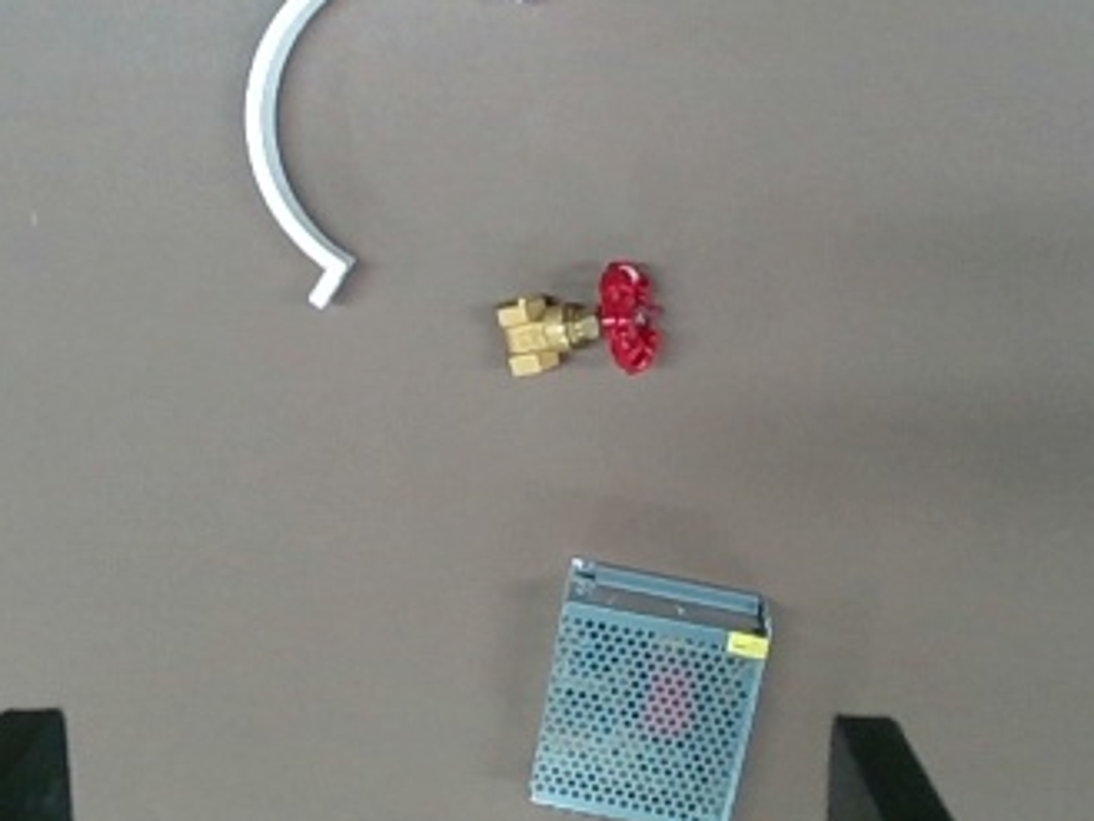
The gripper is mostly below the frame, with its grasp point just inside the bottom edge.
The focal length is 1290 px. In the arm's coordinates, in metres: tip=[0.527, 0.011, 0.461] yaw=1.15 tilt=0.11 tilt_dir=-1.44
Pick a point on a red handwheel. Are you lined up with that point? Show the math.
Red handwheel: at (626, 287)
Where the gripper would land: (592, 301)
Offset right in the picture ≈ 0.016 m
Offset up in the picture ≈ 0.007 m
Picture right, in the arm's axes = (cos(yaw), sin(yaw)) = (cos(1.15), sin(1.15)) = (0.408, 0.913)
Picture up, in the arm's axes = (-sin(yaw), cos(yaw)) = (-0.913, 0.408)
Move = offset right × picture right + offset up × picture up = 0.016 × (0.408, 0.913) + 0.007 × (-0.913, 0.408) = (0.000, 0.017) m
Target = tip + move = (0.527, 0.011) + (0.000, 0.017) = (0.527, 0.028) m
Distance to move = √(0.000² + 0.017²) = 0.017 m
Lined up (within 0.02 m)? 0.017 < 0.02, so yes
